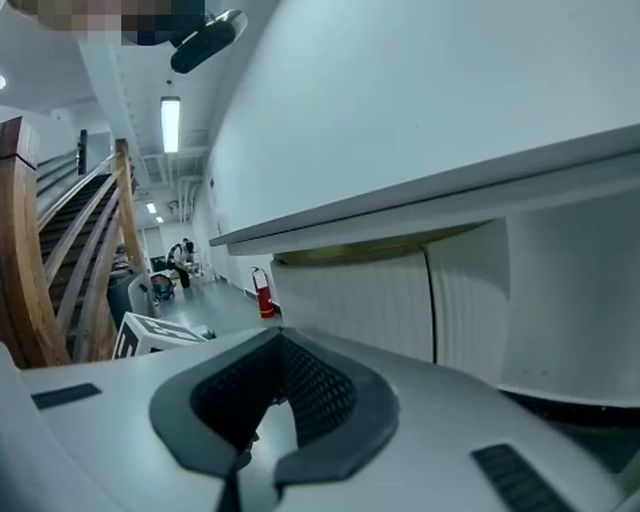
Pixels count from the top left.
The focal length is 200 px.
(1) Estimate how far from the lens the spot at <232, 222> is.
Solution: 2.46 m
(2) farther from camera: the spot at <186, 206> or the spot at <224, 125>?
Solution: the spot at <186, 206>
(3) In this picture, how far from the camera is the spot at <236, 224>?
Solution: 2.32 m
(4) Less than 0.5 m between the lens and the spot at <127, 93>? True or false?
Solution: false
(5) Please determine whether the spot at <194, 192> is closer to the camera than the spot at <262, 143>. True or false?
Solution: false
